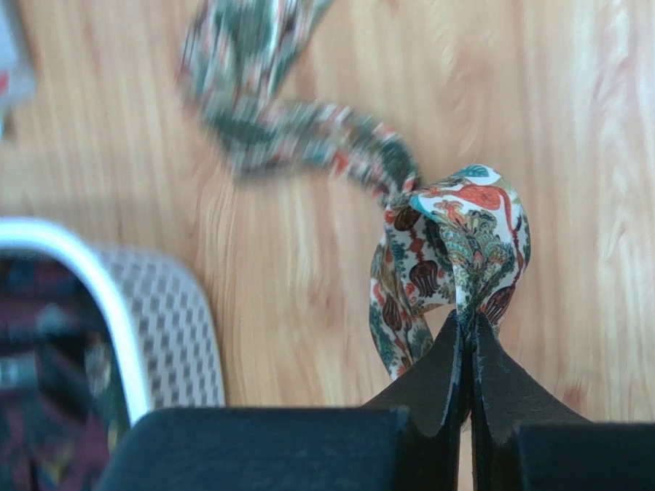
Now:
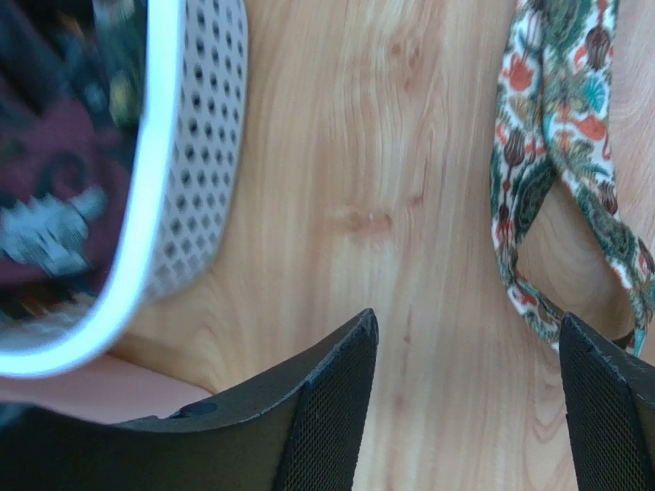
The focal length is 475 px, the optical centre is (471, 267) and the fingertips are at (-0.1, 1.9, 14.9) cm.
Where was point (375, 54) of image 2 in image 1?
[300, 305]
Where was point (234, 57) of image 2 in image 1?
[201, 340]
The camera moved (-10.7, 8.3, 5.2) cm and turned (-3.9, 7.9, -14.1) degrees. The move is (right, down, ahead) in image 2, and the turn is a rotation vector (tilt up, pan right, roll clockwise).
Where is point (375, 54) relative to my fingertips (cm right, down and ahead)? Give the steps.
Match in image 1: (300, 305)
Lens distortion: small
With the camera's turn undone = (300, 305) rotated by (3.9, -7.9, 14.1) degrees = (222, 220)
Disparity in y = 220 - 54 = 166 px
Pixels from centre = 220 - 267 = -47 px
Depth = (focal length * move down - pixels from centre * move ahead) / disparity = (475 * 8.3 - (-47) * 5.2) / 166 = (3942.5 - (-244.4)) / 166 = 4186.9 / 166 = 25.2 cm
Right of the camera = (x - centre x) * depth / focal length = (375 - 471) * 25.2 / 475 = -5.1 cm
Down from the camera = (y - centre y) * depth / focal length = (54 - 267) * 25.2 / 475 = -11.3 cm
Offset = (right, down, depth) - fingertips = (-5.1, -11.3, 25.2) - (-0.1, 1.9, 14.9) = (-5.0, -13.2, 10.3) cm
Would closing now pinch that exact spot? no
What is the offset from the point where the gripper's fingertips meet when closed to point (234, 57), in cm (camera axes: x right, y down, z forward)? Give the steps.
Match in image 1: (201, 340)
Lens distortion: small
With the camera's turn undone = (201, 340) rotated by (3.9, -7.9, 14.1) degrees = (101, 230)
Disparity in y = 230 - 57 = 173 px
Pixels from centre = 230 - 267 = -37 px
Depth = (focal length * move down - pixels from centre * move ahead) / disparity = (475 * 8.3 - (-37) * 5.2) / 173 = (3942.5 - (-192.4)) / 173 = 4134.9 / 173 = 23.9 cm
Right of the camera: about -12.1 cm
Down from the camera: about -10.7 cm
Offset = (right, down, depth) - fingertips = (-12.1, -10.7, 23.9) - (-0.1, 1.9, 14.9) = (-12.0, -12.6, 9.0) cm
Would closing now pinch that exact spot? no
